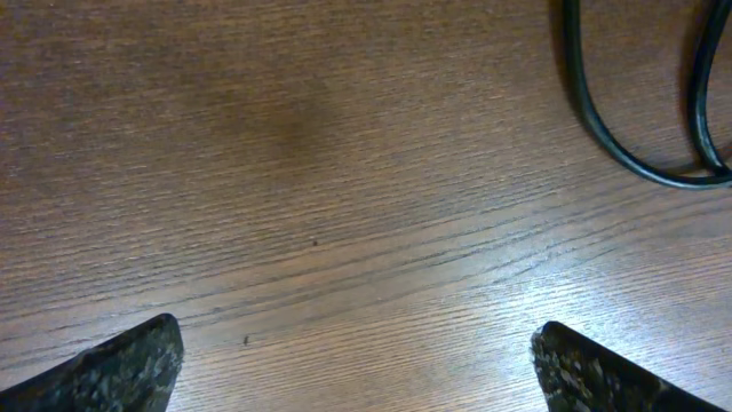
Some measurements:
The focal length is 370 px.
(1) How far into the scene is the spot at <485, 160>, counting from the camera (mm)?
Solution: I'd estimate 151 millimetres.
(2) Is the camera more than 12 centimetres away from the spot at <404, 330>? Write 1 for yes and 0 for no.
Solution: 1
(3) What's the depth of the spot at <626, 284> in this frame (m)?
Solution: I'd estimate 0.176 metres.
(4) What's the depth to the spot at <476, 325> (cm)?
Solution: The depth is 16.8 centimetres.
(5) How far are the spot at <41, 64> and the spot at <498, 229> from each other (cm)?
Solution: About 17.6 centimetres, straight-line.
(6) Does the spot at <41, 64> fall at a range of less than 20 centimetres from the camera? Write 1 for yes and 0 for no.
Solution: 1
